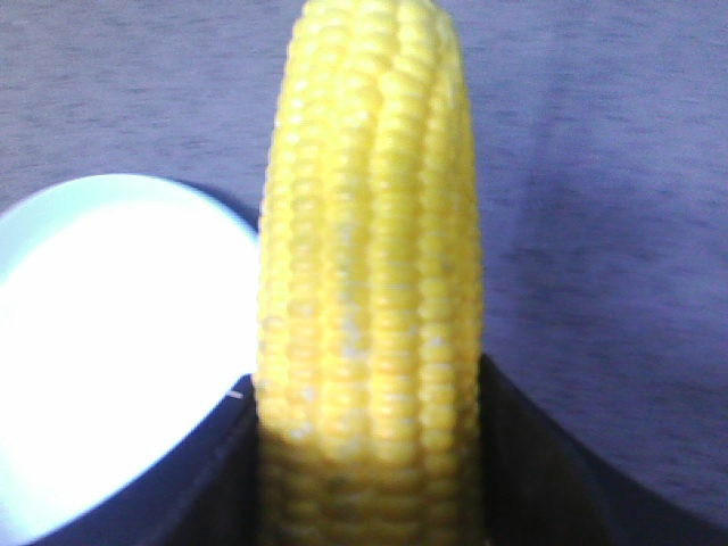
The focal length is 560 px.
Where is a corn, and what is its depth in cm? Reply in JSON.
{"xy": [370, 307], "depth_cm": 9.3}
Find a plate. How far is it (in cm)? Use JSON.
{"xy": [130, 270], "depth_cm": 26.4}
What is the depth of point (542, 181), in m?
0.240
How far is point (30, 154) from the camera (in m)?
0.295
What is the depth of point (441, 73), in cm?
10.7
